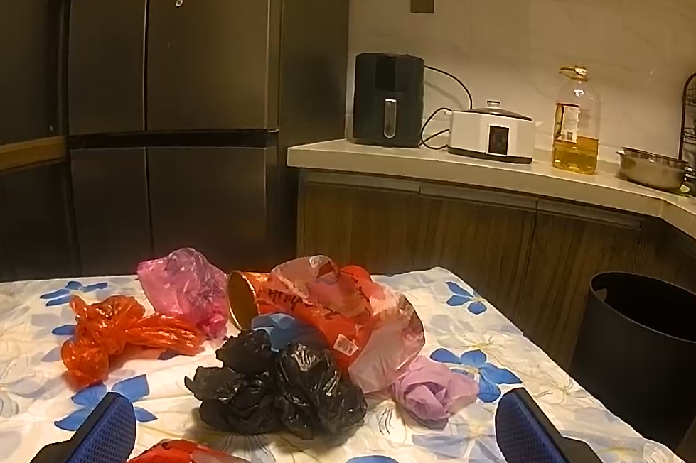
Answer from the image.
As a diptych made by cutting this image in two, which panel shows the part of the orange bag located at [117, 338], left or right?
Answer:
Left
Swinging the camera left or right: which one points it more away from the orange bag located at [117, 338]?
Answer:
Right
